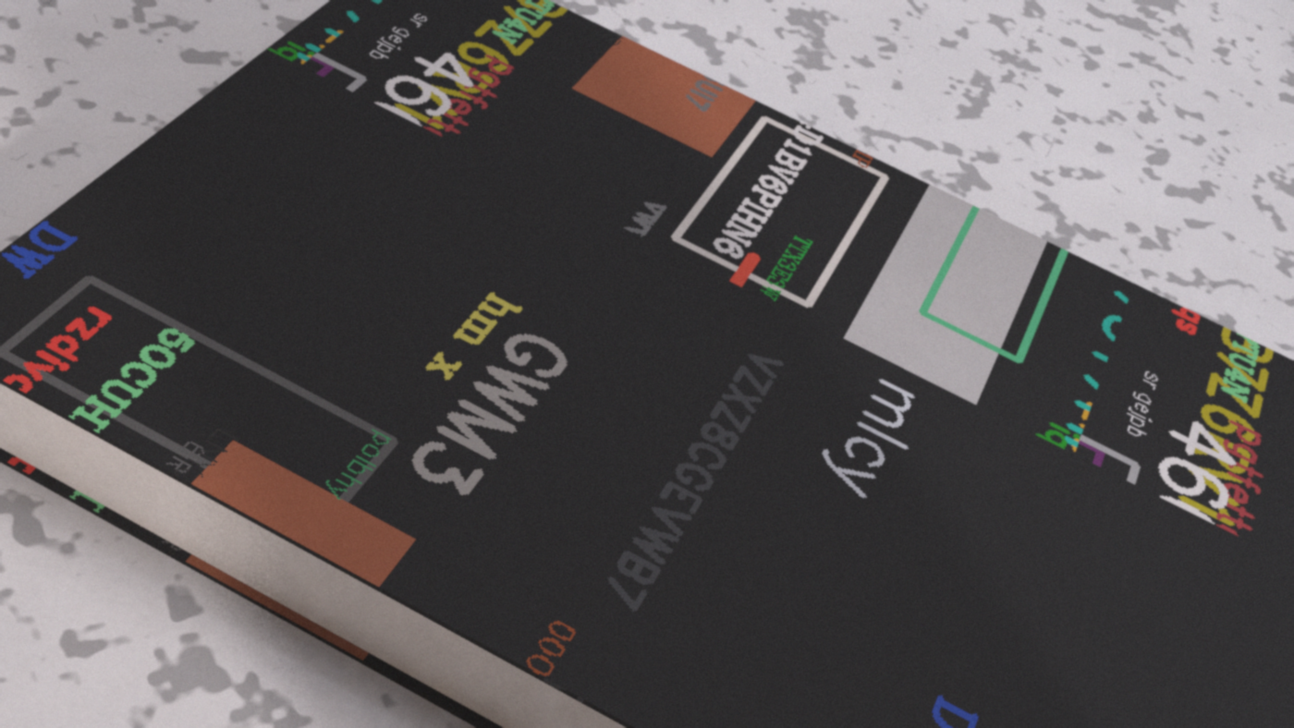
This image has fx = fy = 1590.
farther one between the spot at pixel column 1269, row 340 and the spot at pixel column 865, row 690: the spot at pixel column 1269, row 340
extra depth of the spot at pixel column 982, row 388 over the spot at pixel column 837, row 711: 51 mm
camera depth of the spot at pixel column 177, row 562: 222 mm
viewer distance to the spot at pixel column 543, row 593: 212 mm
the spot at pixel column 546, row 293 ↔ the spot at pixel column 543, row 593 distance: 58 mm
